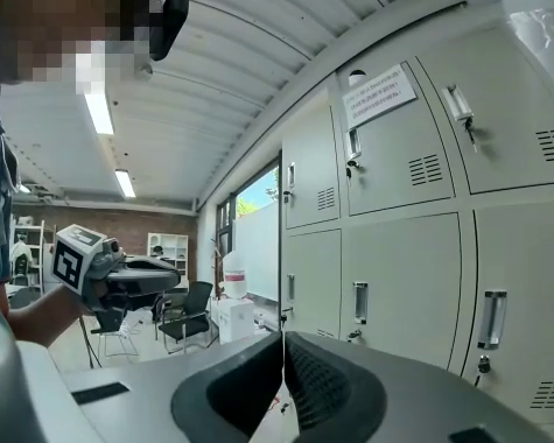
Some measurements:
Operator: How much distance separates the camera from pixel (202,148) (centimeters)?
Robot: 264.0 centimeters
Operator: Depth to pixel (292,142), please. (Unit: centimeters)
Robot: 77.5 centimeters
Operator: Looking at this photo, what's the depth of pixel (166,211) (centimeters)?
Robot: 441.0 centimeters
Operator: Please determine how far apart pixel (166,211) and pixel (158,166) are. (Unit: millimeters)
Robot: 1808 millimeters
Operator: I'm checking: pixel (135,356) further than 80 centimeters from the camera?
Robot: Yes
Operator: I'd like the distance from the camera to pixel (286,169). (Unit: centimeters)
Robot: 78.3 centimeters
